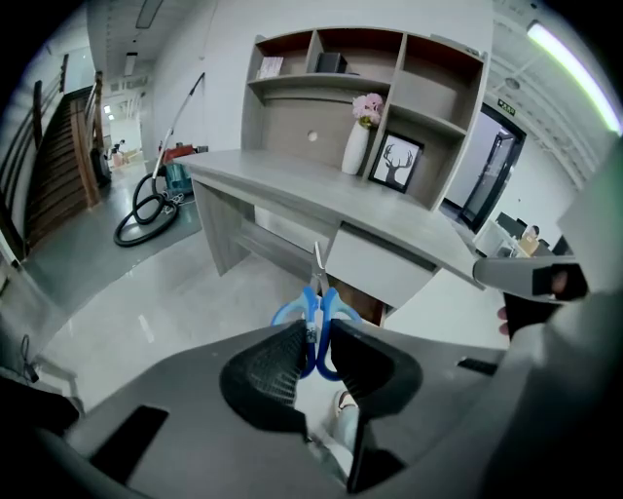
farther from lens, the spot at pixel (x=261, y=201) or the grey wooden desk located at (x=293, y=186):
the spot at pixel (x=261, y=201)
